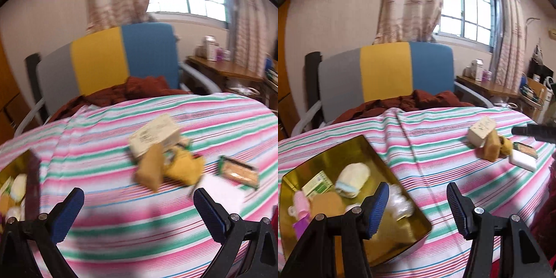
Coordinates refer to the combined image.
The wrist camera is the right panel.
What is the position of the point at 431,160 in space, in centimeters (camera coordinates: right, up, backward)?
(3.5, -5.4, -32.1)

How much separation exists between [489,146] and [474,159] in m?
0.052

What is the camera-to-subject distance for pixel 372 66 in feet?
2.757

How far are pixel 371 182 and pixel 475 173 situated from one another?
0.245 m

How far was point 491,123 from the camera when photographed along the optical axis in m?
0.365

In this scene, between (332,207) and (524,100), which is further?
(524,100)

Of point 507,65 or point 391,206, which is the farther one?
point 507,65

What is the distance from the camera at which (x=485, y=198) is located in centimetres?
23.2

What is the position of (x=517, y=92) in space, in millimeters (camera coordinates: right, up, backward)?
(1328, 657, -1287)

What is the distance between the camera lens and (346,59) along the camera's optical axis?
2.534ft

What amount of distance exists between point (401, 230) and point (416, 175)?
0.121 m

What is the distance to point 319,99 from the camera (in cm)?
85.6

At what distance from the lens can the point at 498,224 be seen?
5.7 centimetres

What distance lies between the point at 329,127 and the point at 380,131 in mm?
242

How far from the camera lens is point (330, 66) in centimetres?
75.5

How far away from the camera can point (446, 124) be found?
1.531ft

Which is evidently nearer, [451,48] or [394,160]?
[394,160]

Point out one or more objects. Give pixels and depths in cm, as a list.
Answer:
- dark red cloth (420, 100): 76.5 cm
- rolled white cloth (354, 177): 22.8 cm
- wooden desk (484, 85): 103.1 cm
- gold tray (374, 173): 28.5 cm
- tan packet (492, 147): 29.9 cm
- cream box (481, 130): 35.0 cm
